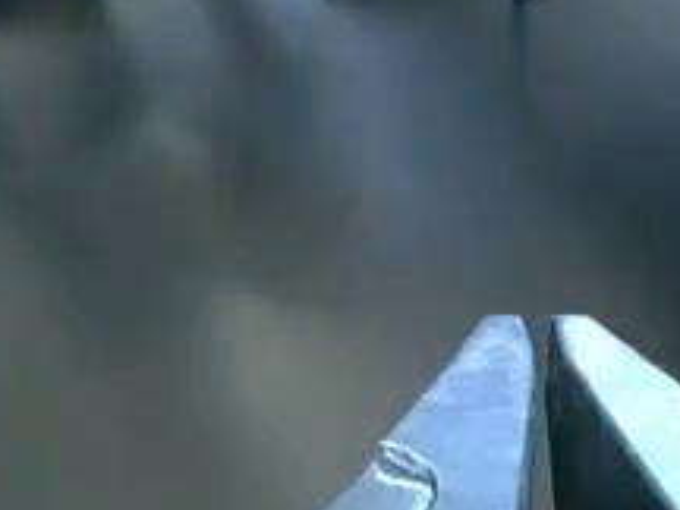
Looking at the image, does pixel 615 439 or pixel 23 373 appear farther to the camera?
pixel 23 373

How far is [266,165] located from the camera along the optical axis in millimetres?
453

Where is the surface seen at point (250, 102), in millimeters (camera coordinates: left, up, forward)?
(39, 70, 475)

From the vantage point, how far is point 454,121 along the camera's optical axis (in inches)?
17.58

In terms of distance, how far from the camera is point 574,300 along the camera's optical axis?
1.273 feet

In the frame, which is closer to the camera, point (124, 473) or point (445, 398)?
point (445, 398)

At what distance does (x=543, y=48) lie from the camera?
0.460 metres

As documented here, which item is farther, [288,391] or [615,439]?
[288,391]

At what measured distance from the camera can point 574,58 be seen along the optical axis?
0.453 metres

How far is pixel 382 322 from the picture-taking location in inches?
15.74

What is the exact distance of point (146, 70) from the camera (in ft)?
1.636

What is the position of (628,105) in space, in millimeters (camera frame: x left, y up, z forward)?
(-126, 65, 433)

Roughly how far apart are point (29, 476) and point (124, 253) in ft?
0.321

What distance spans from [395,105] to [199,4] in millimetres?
125

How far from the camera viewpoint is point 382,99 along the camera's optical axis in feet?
1.513

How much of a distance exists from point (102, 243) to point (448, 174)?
0.149 metres

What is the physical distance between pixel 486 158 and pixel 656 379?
0.353 metres

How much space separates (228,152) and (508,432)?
39.3 cm

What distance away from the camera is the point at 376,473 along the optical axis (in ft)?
0.234

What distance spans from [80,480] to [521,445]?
339mm

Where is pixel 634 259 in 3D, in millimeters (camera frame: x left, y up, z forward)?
(-116, -2, 392)
